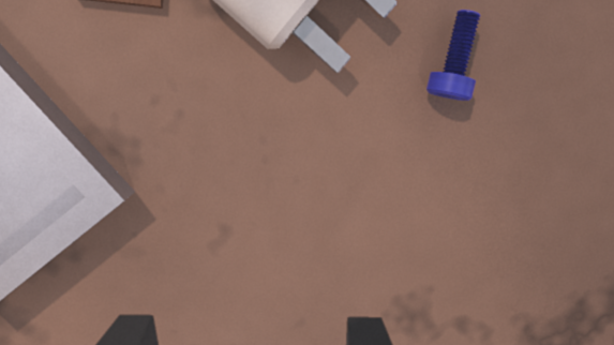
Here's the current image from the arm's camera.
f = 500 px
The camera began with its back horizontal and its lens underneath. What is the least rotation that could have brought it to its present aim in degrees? 10
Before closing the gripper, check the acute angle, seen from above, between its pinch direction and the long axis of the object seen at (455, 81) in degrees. 78
